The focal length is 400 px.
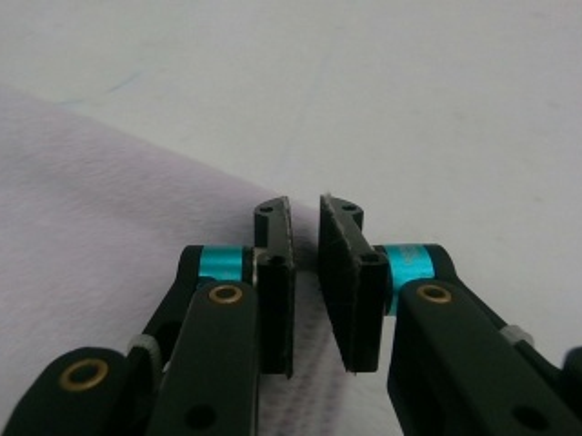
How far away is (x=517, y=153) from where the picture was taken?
163 millimetres

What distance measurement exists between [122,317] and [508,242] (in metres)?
0.131

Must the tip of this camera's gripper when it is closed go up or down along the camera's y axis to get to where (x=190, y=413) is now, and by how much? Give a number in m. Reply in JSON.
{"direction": "down", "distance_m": 0.017}

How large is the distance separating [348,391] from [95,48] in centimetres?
16.9

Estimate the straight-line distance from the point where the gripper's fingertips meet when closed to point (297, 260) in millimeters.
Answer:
6

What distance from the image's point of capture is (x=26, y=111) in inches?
5.78

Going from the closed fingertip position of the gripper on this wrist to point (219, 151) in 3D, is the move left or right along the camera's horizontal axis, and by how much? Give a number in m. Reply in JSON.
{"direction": "left", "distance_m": 0.028}

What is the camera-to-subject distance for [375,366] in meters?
0.082

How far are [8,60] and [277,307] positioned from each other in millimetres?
166

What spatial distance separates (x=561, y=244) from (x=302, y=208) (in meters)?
0.092

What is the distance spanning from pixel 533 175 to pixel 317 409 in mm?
121

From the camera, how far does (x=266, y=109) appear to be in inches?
6.29

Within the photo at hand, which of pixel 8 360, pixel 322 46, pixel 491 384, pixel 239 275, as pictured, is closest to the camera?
pixel 491 384

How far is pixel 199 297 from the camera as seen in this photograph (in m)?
0.065

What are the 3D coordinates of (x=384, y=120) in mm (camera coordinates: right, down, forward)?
(38, -40, 164)

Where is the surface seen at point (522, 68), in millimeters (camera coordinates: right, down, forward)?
(106, -69, 189)

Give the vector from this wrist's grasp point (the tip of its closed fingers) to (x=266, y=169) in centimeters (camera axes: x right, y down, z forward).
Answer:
(-1.0, -2.4, 3.3)

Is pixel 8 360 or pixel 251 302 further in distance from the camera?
pixel 8 360

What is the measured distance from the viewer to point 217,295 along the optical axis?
0.219ft

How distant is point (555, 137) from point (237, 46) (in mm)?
140

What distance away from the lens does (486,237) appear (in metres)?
0.143

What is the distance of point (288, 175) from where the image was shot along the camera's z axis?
14.6 cm

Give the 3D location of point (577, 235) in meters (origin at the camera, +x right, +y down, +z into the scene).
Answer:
(0.102, 0.006, 0.148)

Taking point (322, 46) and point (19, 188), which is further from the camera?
point (322, 46)

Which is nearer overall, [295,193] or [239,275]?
[239,275]

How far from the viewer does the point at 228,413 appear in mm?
45

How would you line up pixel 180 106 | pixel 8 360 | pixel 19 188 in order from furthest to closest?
pixel 180 106
pixel 19 188
pixel 8 360
